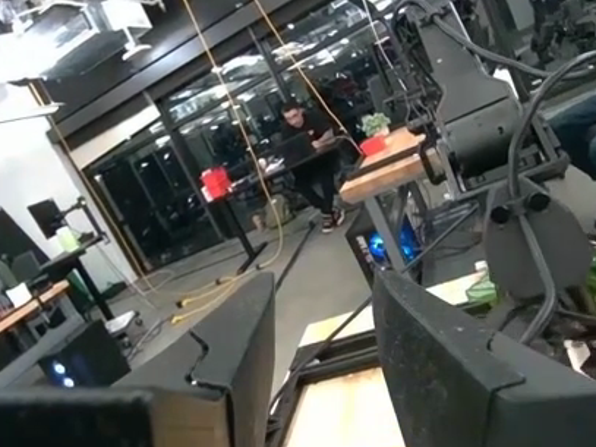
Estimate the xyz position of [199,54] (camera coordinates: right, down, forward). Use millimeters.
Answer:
(-1047, -1794, 4975)

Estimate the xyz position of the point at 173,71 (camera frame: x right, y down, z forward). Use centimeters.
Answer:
(-135.3, -165.4, 506.8)

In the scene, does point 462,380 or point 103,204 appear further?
point 103,204

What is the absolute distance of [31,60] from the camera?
13.880 ft

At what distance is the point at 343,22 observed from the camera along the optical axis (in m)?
4.569

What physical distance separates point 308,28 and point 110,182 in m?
2.898

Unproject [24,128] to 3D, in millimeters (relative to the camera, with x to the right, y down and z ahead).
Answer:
(-3083, -1071, 5202)

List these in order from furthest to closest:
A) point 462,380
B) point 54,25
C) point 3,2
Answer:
1. point 54,25
2. point 3,2
3. point 462,380

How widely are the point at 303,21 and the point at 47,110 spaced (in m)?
3.046

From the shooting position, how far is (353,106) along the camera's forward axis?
467.2 centimetres

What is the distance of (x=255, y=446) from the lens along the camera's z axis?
0.257 ft

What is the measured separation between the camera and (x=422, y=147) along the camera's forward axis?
1927 millimetres

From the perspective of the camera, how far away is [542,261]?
298 mm

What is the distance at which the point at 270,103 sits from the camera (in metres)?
4.905

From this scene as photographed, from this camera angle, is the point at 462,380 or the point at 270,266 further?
the point at 270,266

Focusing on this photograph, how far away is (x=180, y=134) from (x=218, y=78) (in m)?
0.762

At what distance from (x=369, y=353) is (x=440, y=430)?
0.633 m

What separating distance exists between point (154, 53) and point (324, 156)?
2.203m

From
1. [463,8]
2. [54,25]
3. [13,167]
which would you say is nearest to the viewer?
[463,8]

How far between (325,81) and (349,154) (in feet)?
2.611

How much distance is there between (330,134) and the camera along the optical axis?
4637 millimetres

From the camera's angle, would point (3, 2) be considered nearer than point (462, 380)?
No

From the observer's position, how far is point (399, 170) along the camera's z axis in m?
1.877
